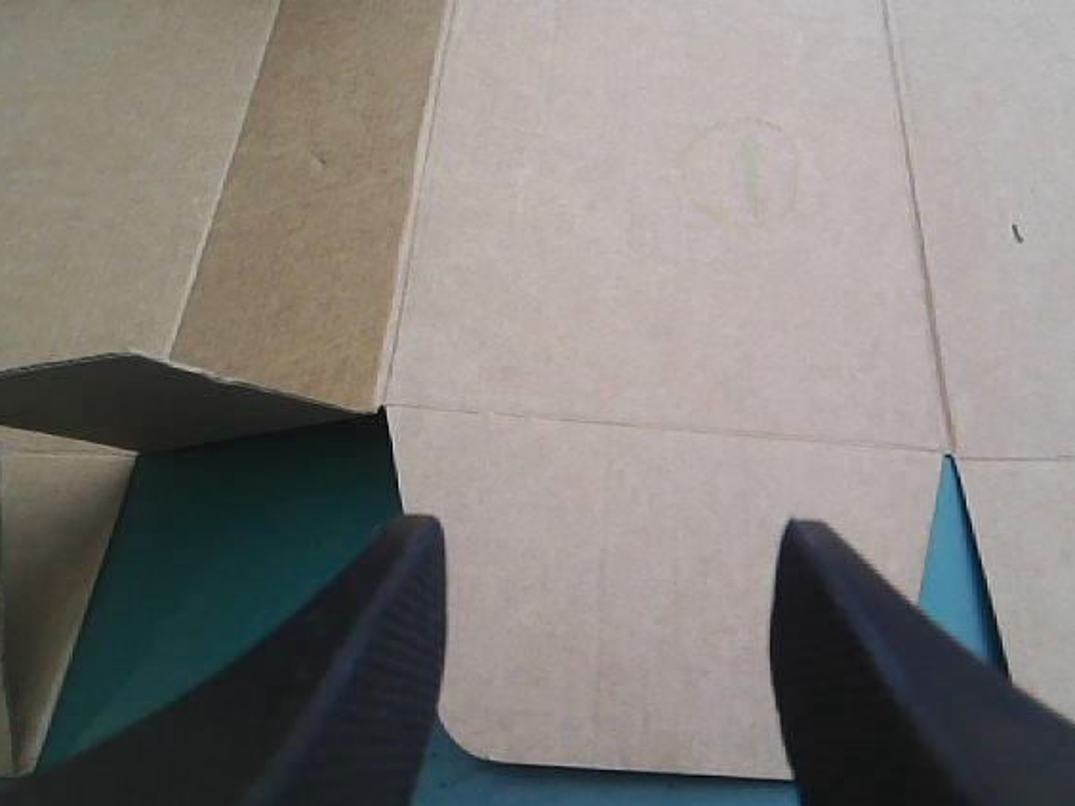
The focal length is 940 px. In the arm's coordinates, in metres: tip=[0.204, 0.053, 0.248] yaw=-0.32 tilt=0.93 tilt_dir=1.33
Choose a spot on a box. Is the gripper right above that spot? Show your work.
Box: pixel (658, 210)
Where the gripper would land: (658, 766)
Error right in the image ~ 0.005 m
Error up in the image ~ 0.186 m
Image right, in the arm's axes = (cos(yaw), sin(yaw)) = (cos(-0.32), sin(-0.32)) = (0.949, -0.315)
Image up, in the arm's axes = (-sin(yaw), cos(yaw)) = (0.315, 0.949)
Move = error right * image right + error up * image up = 0.005 * (0.949, -0.315) + 0.186 * (0.315, 0.949) = (0.063, 0.175) m
Goal = tip + move = (0.204, 0.053) + (0.063, 0.175) = (0.267, 0.228) m
Length of the move = sqrt(0.063**2 + 0.175**2) = 0.186 m
Lined up (within 0.02 m)? 0.186 >= 0.02, so no
